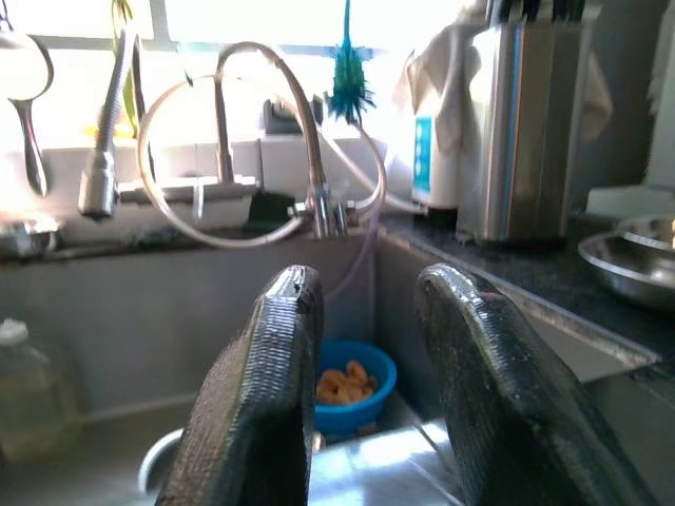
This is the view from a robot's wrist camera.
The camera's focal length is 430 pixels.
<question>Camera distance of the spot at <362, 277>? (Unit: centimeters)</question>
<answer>62.2cm</answer>
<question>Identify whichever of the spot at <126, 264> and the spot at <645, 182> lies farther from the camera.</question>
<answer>the spot at <645, 182></answer>
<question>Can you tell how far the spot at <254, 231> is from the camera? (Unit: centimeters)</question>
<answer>57.8cm</answer>
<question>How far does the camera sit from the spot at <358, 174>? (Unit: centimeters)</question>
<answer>56.5cm</answer>
